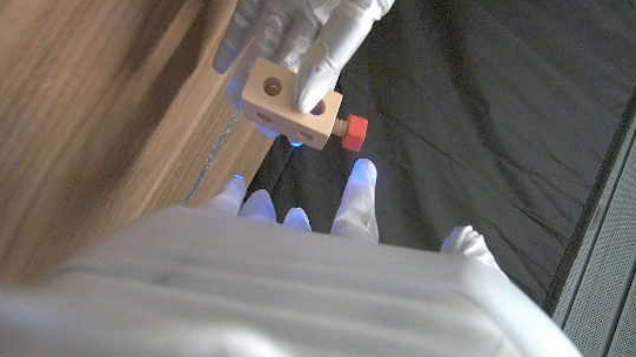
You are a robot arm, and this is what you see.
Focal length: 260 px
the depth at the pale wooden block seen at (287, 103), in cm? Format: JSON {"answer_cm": 18.3}
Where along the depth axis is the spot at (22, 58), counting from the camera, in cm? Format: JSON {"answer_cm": 13.9}
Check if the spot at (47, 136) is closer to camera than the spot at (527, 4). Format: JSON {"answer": true}
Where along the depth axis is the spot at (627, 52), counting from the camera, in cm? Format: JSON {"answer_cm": 73.0}
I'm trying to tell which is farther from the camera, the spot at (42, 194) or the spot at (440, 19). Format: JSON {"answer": "spot at (440, 19)"}
